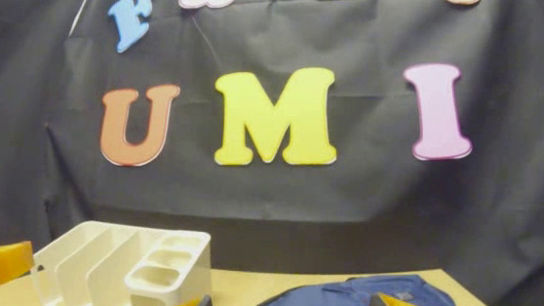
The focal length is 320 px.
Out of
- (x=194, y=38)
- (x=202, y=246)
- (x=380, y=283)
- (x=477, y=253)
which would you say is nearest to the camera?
(x=380, y=283)

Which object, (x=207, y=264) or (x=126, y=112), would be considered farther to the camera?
(x=126, y=112)

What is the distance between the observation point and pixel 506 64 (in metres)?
0.695

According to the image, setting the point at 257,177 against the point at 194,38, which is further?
the point at 194,38

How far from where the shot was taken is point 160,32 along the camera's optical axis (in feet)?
3.318

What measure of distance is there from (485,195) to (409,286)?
42.4 cm

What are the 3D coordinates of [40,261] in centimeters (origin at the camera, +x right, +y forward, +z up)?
(-52.1, 50.6, -26.3)

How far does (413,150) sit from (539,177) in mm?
410

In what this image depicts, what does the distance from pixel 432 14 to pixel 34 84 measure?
57.94 inches

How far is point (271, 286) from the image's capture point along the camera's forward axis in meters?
0.725

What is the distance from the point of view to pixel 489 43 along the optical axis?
2.324 ft

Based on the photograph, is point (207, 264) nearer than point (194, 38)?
Yes

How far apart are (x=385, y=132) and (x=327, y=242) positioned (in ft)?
1.234

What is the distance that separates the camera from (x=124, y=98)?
3.251ft

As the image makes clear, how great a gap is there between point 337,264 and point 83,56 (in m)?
1.282

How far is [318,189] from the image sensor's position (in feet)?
2.709

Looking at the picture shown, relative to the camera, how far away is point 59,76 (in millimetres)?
1065

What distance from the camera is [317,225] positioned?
81.3cm

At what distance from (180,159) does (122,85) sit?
1.329ft

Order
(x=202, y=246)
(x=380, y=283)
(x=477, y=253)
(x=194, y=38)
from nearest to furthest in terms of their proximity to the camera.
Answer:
(x=380, y=283) < (x=202, y=246) < (x=477, y=253) < (x=194, y=38)

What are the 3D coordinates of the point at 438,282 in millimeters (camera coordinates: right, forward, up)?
(443, 683, -393)

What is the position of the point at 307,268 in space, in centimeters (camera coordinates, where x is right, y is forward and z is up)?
(9.8, 82.5, -37.2)

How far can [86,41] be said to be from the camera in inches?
41.84
